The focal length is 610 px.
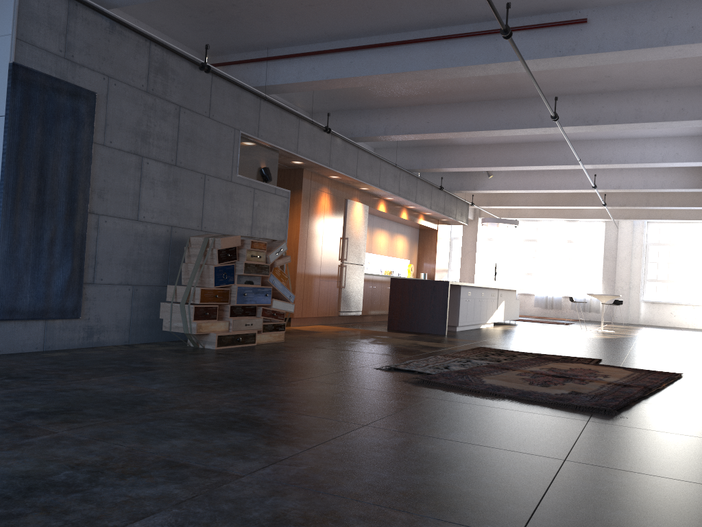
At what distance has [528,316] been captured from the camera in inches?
885

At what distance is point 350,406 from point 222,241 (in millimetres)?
3389

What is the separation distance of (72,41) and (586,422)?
5.57 m

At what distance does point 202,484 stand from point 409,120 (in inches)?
358

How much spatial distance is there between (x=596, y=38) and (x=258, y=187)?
4641 mm

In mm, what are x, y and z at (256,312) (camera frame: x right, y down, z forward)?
(-1466, 436, 7410)

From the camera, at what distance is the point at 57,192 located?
18.4 ft

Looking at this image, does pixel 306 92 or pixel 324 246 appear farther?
pixel 324 246

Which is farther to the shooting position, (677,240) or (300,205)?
(677,240)

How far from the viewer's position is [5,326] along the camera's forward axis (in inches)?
208

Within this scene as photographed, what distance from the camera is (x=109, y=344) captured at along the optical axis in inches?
248

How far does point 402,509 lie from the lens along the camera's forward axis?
2.20m

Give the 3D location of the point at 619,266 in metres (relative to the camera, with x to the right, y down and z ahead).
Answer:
(8.90, -0.37, 22.28)

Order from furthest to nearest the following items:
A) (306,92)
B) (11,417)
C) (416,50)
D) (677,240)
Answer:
(677,240)
(306,92)
(416,50)
(11,417)

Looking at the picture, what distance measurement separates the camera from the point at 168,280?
700cm

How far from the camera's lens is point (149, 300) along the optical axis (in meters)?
6.75

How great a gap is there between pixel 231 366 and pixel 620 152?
30.8 feet

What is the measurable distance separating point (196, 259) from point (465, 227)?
52.9ft

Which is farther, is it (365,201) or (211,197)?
(365,201)

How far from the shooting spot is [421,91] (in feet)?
32.1

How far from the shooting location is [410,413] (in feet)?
12.7

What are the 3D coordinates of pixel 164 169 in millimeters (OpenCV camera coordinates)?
(-2399, -1213, 6846)

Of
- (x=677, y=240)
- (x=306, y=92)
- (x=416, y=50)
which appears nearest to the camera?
(x=416, y=50)
